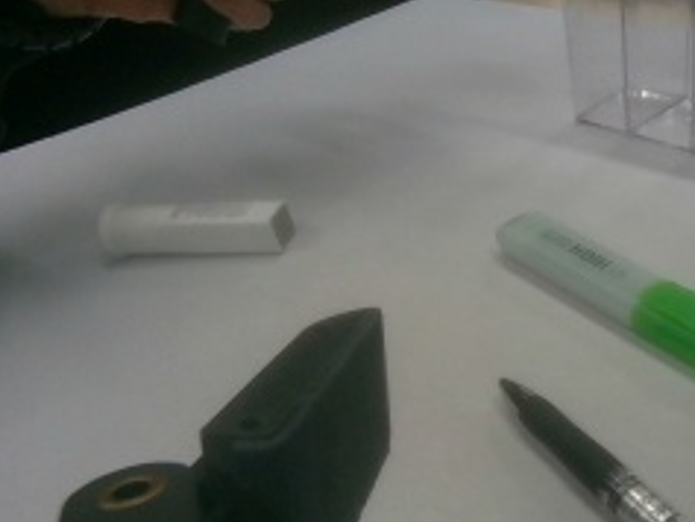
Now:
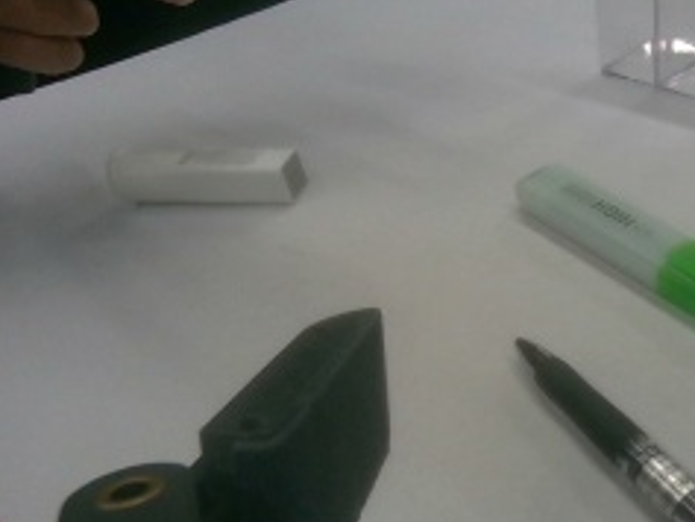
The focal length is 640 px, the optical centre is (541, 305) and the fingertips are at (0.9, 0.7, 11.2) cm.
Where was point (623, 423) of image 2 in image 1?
[603, 455]
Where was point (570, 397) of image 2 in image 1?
[552, 433]
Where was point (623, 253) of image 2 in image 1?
[599, 295]
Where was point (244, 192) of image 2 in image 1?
[234, 243]
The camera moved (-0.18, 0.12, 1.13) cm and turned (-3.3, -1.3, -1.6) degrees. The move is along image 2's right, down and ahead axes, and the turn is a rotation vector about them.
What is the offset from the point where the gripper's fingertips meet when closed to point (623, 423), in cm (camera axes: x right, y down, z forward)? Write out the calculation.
Same point in image 1: (603, 455)
Lens distortion: small, but the shift is too small to rely on once the turn is undone
Depth by eye ≈ 17.3 cm
Right of the camera = (x − centre x) × depth / focal length = (623 − 541) × 17.3 / 640 = 2.2 cm
Down from the camera = (y − centre y) × depth / focal length = (423 − 305) × 17.3 / 640 = 3.2 cm
From the fingertips = (right, down, depth) − fingertips = (2.2, 3.2, 17.3) − (0.9, 0.7, 11.2) = (1.3, 2.5, 6.1) cm
Would the fingertips close on that exact spot? no
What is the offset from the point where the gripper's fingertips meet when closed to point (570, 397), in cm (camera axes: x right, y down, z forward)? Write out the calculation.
Same point in image 1: (552, 433)
Lens distortion: small
Corrected for the turn = (552, 433) rotated by (3.3, 1.3, 1.6) degrees = (563, 396)
Disparity in x = 563 − 570 = -7 px, too small to triangulate
Depth by eye ≈ 18.2 cm
Right of the camera = (x − centre x) × depth / focal length = (570 − 541) × 18.2 / 640 = 0.8 cm
Down from the camera = (y − centre y) × depth / focal length = (397 − 305) × 18.2 / 640 = 2.6 cm
From the fingertips = (right, down, depth) − fingertips = (0.8, 2.6, 18.2) − (0.9, 0.7, 11.2) = (-0.1, 1.9, 7.0) cm
Would the fingertips close on that exact spot? no
